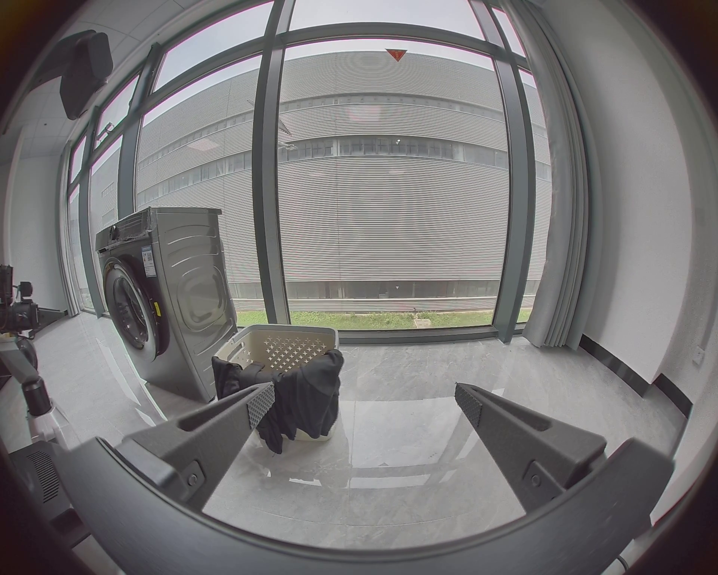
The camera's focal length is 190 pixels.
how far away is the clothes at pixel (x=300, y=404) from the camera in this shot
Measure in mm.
429 millimetres
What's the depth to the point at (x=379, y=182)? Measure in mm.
979 millimetres
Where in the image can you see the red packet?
not in view
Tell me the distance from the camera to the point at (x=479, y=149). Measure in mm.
886 millimetres
